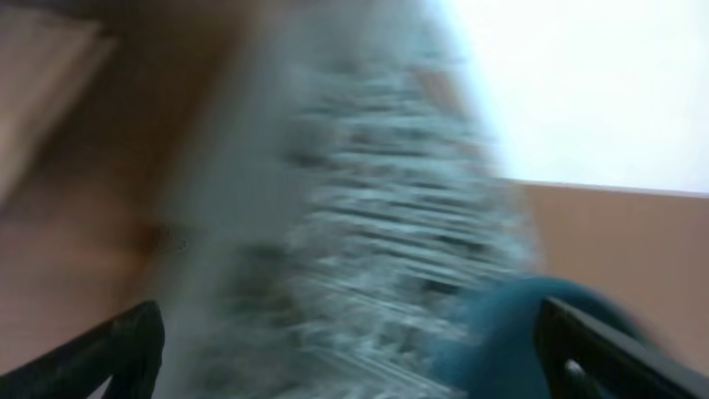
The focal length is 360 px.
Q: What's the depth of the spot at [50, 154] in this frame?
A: Approximately 15.2 cm
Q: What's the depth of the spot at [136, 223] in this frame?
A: Approximately 18.4 cm
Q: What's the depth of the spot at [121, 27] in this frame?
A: Approximately 16.8 cm
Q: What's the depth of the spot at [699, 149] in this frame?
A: Approximately 43.7 cm
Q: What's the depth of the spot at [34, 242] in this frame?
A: Approximately 15.2 cm
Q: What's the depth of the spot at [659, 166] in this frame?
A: Approximately 47.6 cm
